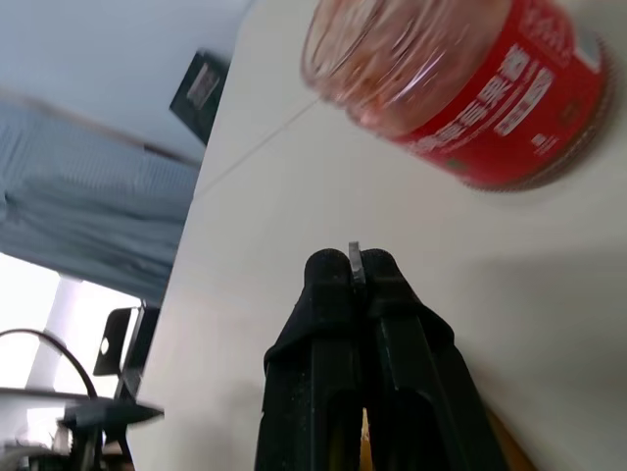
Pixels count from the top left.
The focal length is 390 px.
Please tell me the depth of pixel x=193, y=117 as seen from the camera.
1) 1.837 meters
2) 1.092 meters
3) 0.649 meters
2
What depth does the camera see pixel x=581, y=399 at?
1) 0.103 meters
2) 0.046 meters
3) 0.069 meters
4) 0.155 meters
1
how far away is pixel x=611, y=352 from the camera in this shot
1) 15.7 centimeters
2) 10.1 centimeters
2
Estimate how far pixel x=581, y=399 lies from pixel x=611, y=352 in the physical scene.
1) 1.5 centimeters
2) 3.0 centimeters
1
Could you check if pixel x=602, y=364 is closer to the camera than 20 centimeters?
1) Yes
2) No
1
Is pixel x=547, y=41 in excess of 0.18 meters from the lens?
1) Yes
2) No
2
